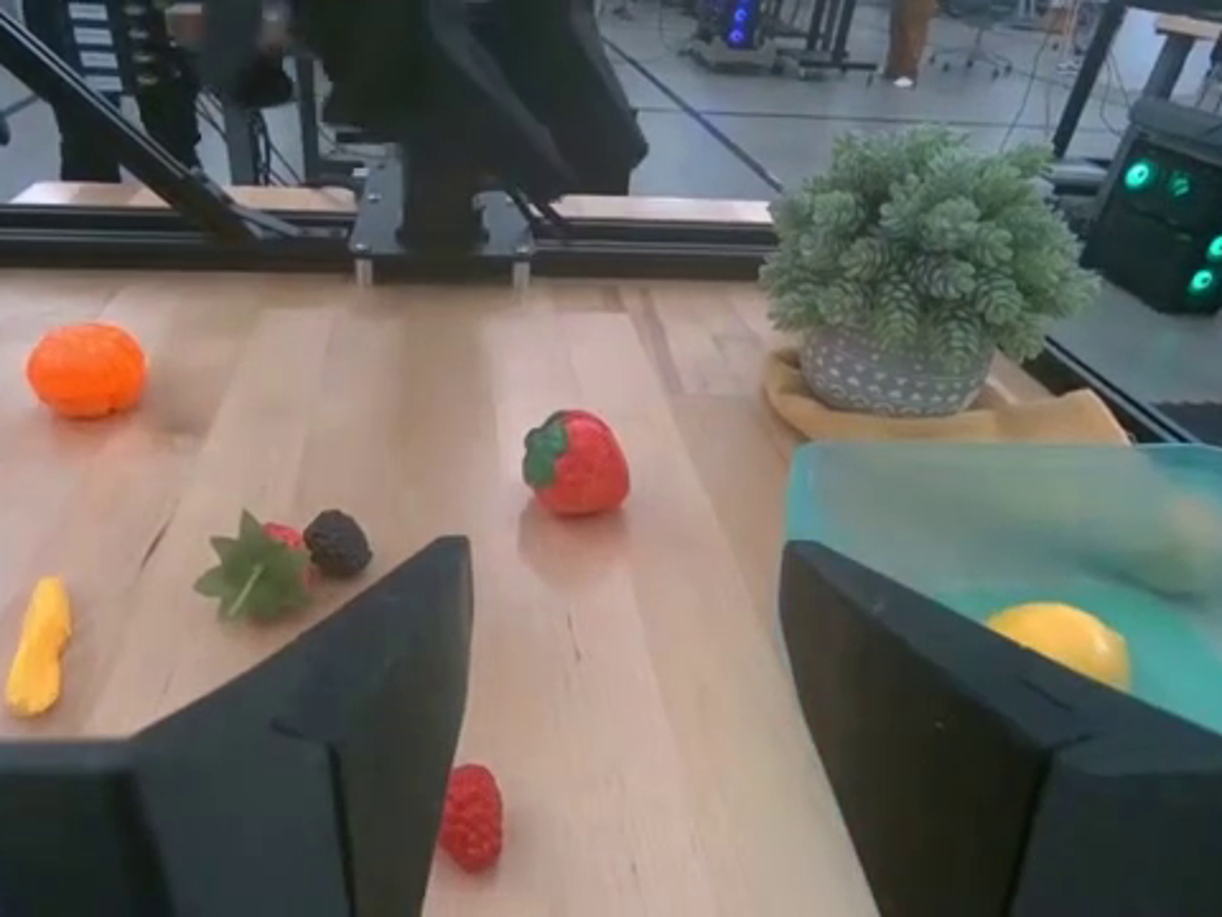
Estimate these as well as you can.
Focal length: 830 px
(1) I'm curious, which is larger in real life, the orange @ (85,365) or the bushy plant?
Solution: the bushy plant
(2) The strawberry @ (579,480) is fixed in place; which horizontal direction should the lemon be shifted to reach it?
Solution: left
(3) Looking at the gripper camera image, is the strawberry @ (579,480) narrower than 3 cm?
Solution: no
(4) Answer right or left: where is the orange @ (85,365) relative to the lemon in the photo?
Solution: left
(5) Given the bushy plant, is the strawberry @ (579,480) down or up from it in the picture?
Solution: down
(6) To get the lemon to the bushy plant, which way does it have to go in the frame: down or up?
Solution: up
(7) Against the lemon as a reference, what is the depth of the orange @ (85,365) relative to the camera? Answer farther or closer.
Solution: farther
